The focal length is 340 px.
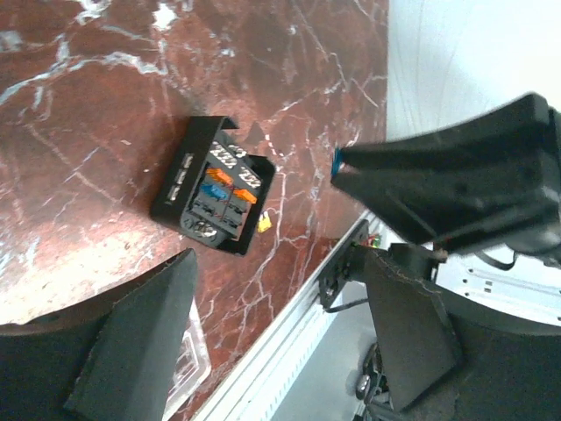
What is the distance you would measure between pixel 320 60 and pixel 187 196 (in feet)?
0.91

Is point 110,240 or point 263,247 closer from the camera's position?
point 110,240

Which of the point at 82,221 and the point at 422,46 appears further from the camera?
the point at 422,46

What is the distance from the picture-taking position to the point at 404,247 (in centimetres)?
49.2

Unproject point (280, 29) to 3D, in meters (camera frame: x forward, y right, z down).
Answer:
(0.336, -0.001, -0.179)

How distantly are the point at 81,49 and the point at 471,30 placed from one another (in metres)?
0.64

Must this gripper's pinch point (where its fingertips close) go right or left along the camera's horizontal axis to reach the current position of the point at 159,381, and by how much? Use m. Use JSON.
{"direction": "left", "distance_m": 0.031}

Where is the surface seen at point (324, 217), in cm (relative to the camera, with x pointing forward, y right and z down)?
(49.6, 6.2, 0.8)

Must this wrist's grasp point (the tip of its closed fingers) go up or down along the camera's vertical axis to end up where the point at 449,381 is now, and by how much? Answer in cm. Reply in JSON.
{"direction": "down", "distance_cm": 1.9}

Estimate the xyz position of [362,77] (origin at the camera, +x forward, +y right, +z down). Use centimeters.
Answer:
(54.1, 12.8, -21.2)

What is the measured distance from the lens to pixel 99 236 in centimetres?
20.9

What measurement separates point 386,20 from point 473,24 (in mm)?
147

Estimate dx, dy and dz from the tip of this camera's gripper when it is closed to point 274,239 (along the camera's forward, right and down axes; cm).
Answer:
(23.8, -0.1, 1.3)

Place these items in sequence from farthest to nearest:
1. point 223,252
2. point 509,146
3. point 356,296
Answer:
point 356,296, point 223,252, point 509,146

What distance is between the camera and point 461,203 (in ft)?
0.65

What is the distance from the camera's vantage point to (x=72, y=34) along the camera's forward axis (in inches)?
7.06

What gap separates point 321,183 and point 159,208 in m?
0.28

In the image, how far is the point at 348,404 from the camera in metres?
0.72

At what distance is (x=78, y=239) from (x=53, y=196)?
0.03 meters

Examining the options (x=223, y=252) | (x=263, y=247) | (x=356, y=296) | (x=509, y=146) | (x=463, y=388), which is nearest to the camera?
(x=463, y=388)

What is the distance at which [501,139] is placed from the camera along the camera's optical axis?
18.7 centimetres

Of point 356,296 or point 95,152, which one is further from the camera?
point 356,296

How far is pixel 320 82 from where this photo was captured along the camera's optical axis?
16.67 inches

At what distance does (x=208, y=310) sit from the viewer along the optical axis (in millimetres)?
308

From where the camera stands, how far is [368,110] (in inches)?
23.14

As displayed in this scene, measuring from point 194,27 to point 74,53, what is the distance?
9.4 centimetres

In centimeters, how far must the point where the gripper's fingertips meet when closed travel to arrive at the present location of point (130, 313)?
7.3
